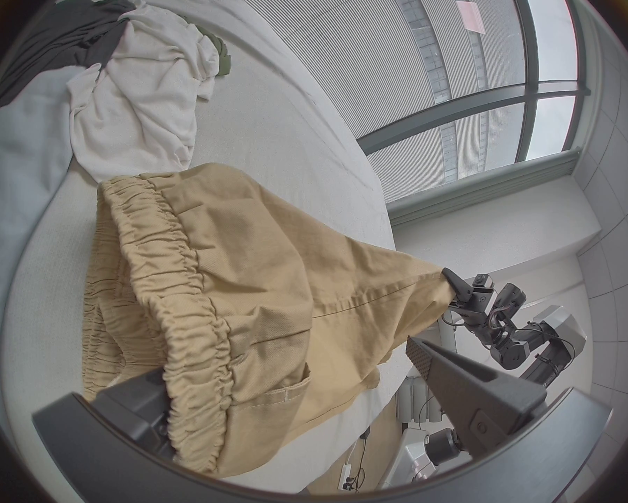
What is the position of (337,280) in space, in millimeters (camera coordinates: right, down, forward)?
(29, 37, 225)

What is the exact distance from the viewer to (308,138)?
40.8 centimetres

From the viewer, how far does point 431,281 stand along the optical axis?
24.7cm

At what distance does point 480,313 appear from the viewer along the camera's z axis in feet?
0.738

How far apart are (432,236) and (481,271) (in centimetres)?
64.3

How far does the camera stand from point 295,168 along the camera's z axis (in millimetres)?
324

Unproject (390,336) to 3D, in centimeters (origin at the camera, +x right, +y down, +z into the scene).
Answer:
(9.7, 10.8, 20.5)

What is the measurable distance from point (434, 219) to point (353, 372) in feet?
6.872

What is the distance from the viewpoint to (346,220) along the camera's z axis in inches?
18.60

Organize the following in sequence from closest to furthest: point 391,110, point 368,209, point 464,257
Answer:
point 368,209 < point 391,110 < point 464,257

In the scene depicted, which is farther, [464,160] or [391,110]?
[464,160]

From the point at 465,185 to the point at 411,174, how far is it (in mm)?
572

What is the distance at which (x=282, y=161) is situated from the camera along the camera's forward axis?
0.964 feet

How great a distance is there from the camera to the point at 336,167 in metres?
0.525

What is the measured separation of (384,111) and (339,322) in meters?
1.500

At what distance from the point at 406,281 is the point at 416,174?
168.0 cm

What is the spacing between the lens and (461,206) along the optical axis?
155.8 cm

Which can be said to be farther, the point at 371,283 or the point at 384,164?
the point at 384,164

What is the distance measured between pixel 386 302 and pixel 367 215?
518mm

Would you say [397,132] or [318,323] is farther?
[397,132]

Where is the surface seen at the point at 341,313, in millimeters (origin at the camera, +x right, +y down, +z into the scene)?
(33, 76, 215)

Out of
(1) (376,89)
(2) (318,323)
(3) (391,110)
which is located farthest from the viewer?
(3) (391,110)

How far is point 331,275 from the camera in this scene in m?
0.223
